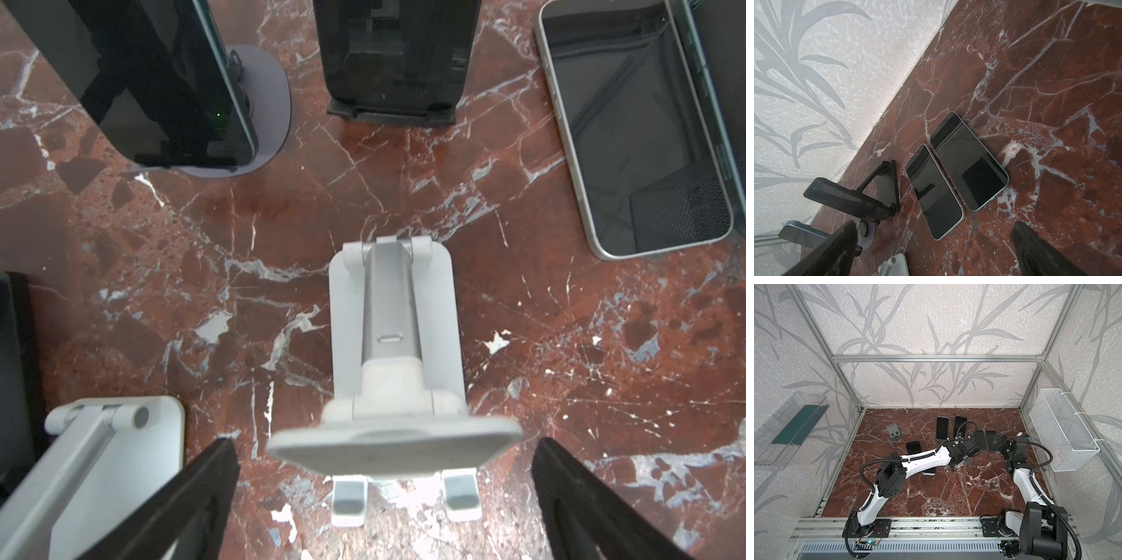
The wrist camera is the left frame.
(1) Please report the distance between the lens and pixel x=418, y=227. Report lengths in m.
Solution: Roughly 0.179 meters.
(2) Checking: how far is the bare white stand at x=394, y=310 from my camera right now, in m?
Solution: It's about 0.123 meters away.
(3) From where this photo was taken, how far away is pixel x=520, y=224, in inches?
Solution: It's about 6.8 inches away.
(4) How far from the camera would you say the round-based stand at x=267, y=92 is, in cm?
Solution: Approximately 19.7 centimeters.
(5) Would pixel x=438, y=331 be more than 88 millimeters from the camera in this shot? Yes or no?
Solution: yes
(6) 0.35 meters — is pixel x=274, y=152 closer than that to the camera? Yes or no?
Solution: yes
